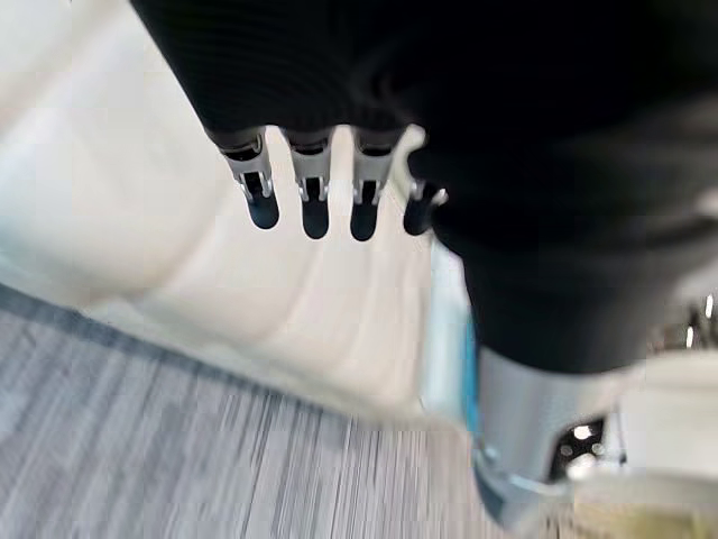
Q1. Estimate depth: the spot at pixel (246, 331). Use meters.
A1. Around 0.440 meters.

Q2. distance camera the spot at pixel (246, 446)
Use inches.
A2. 31.9 inches, roughly.

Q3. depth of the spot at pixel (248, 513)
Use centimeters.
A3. Close to 81.1 centimeters.

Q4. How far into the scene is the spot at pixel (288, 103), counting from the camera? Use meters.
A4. Its depth is about 0.077 meters.

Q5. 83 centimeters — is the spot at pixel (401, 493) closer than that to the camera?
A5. no

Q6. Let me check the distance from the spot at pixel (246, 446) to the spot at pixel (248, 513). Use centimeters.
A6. Best guess: 15.5 centimeters.

